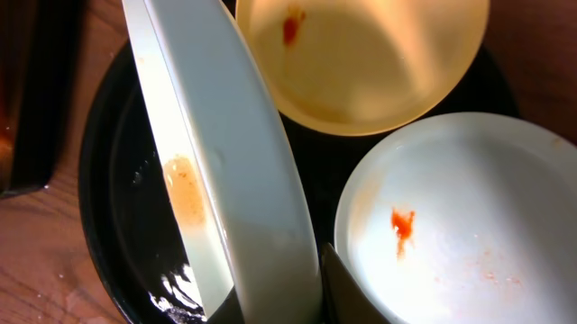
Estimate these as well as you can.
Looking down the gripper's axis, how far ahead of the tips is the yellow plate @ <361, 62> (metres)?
around 0.182 m
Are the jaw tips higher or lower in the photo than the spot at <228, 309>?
higher
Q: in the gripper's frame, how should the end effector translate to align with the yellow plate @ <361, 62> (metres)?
right: 0.062 m; up: 0.045 m
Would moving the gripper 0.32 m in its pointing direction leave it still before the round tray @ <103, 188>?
no
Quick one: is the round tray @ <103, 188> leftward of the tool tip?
yes
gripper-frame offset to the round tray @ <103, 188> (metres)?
left: 0.162 m; down: 0.058 m; forward: 0.150 m
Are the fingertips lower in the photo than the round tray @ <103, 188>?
yes
